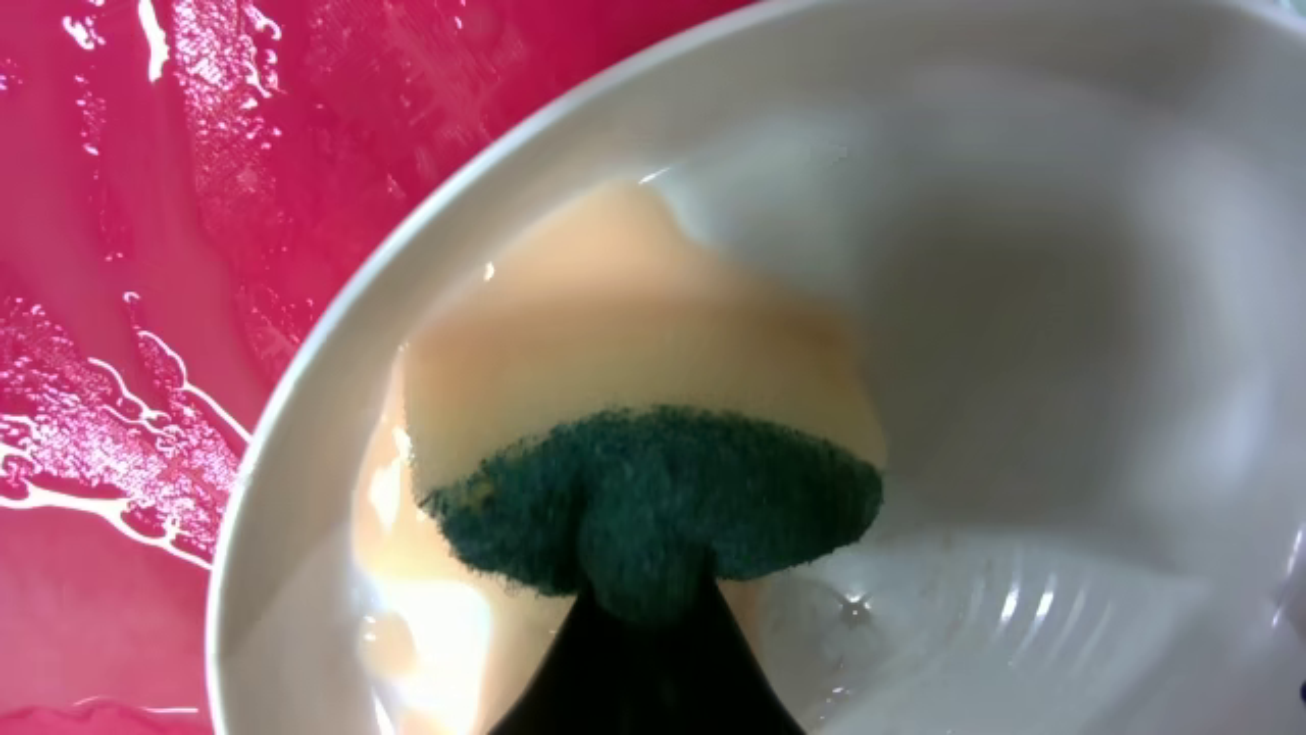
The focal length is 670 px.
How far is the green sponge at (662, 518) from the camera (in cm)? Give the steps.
Physical span ≈ 2.4 cm
Endpoints: (615, 411), (695, 594)
Span in the image = sqrt((695 - 615)^2 + (594 - 411)^2) = 200 px
Depth = focal length * physical span / span in the image = 670 * 2.4 / 200 = 8.0 cm
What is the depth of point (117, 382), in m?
0.087
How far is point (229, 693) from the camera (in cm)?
9.9
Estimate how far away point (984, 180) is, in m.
0.086
